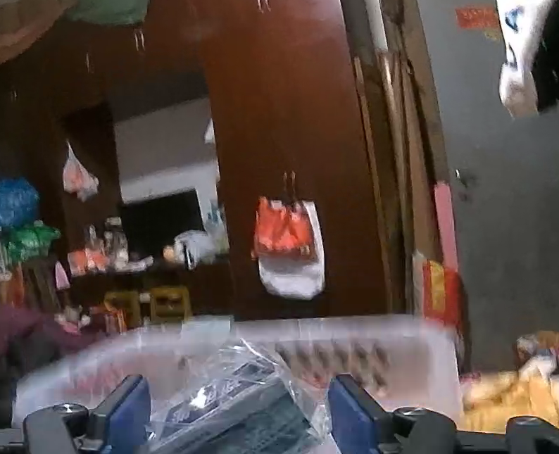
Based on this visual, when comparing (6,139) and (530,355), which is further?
(6,139)

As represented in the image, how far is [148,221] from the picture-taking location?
10.391 ft

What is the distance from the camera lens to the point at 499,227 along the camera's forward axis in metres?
2.414

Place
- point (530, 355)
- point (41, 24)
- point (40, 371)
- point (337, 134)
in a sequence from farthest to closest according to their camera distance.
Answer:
point (41, 24)
point (337, 134)
point (530, 355)
point (40, 371)

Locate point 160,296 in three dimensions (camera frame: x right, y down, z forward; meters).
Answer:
(-0.659, 0.386, 2.865)

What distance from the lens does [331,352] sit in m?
0.423

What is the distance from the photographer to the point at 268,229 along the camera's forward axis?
8.196 feet

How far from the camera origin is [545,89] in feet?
3.287

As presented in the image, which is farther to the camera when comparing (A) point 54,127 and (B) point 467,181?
(A) point 54,127

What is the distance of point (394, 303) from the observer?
2429 millimetres

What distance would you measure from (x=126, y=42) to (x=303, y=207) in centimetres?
144.8

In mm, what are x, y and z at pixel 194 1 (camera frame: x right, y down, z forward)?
(-438, -1227, 2635)

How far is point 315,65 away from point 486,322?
1493 millimetres

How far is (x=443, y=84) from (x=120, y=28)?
1.832 m

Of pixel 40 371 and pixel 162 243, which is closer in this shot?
pixel 40 371

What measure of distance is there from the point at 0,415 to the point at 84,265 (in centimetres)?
220.0

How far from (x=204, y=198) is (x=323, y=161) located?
3.438ft

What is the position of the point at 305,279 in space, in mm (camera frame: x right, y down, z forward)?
(120, 241, 2445)

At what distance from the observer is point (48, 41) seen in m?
3.086

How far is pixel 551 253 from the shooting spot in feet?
7.609

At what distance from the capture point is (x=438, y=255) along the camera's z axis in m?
2.571

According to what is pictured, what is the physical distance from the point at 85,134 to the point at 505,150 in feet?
8.413

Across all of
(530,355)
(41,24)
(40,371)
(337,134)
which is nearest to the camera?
(40,371)
